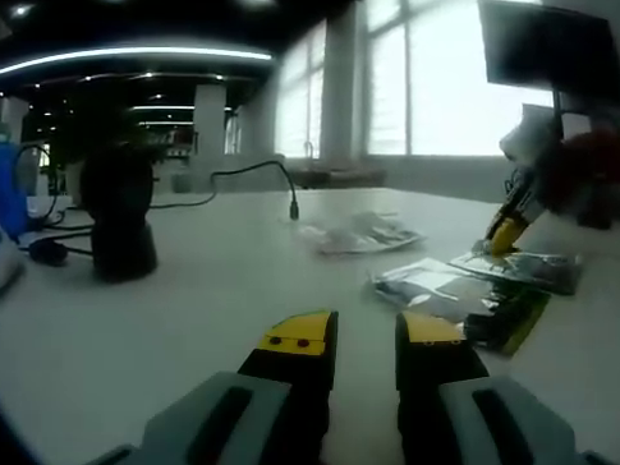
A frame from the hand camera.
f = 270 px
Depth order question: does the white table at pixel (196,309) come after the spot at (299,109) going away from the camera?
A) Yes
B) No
B
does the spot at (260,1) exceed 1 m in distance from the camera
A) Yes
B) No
A
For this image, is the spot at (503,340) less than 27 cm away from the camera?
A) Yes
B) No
A
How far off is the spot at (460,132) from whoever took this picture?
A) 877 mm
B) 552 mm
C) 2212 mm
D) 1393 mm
D
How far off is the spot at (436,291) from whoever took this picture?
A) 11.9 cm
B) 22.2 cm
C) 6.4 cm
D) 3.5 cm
B
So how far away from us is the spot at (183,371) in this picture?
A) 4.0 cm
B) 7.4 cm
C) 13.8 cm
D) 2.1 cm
C
